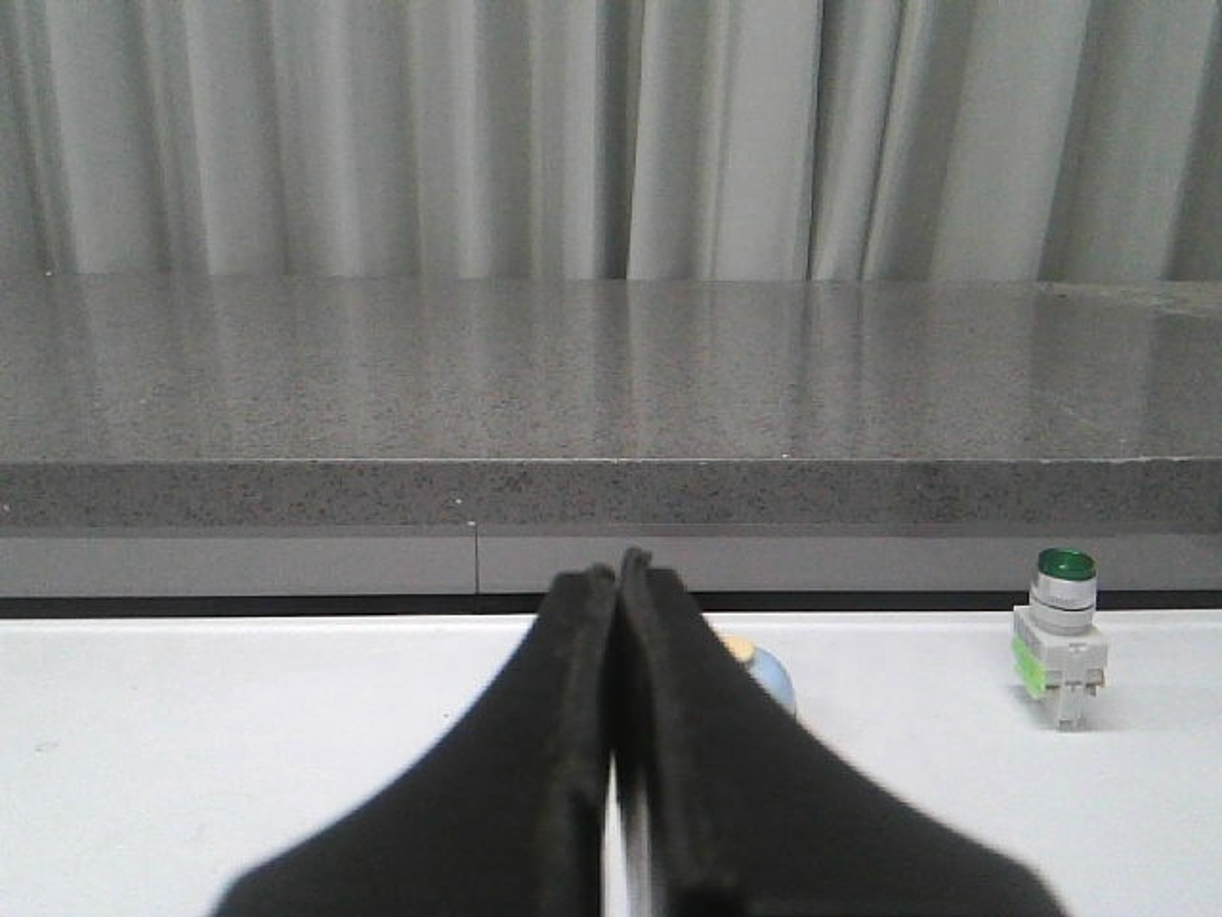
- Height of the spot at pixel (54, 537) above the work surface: 5 centimeters.
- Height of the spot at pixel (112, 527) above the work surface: 6 centimeters.
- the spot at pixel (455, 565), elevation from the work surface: 3 centimeters.
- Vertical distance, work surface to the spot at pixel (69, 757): 0 centimeters.
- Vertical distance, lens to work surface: 28 centimeters.
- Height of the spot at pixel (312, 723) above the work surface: 0 centimeters.
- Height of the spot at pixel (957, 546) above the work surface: 4 centimeters.
